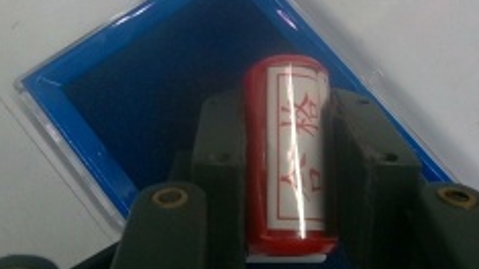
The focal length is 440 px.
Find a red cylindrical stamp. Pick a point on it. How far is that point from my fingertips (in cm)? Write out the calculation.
Where the fingertips would meet: pixel (280, 129), depth ~ 11.2 cm
Red cylindrical stamp: pixel (286, 88), depth ~ 9.1 cm
Ahead = object depth - fingertip depth = 9.1 - 11.2 = -2.1 cm
Right of the fingertips ~ -0.1 cm
Down from the fingertips ~ -1.0 cm
Total distance = sqrt(ahead**2 + right**2 + down**2) = sqrt((-2.1)**2 + (-0.1)**2 + (-1.0)**2) = 2.3 cm
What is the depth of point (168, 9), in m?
0.143
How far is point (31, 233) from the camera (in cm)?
13.3
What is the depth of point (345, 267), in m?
0.126
